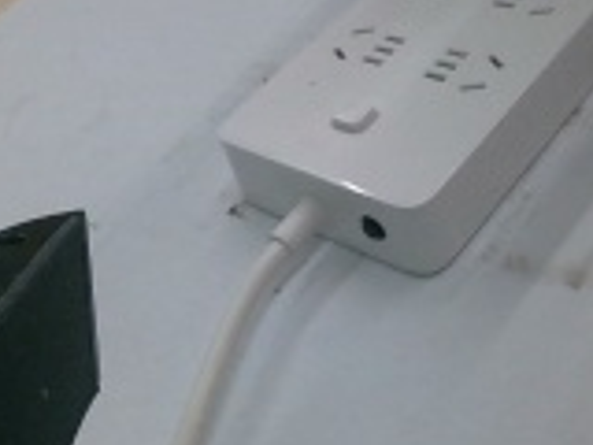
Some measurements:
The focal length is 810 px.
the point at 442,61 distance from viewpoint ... 26.6 cm
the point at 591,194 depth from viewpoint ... 24.8 cm
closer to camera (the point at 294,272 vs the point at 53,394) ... the point at 53,394
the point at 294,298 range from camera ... 25.2 cm
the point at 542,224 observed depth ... 24.5 cm
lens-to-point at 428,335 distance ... 22.8 cm
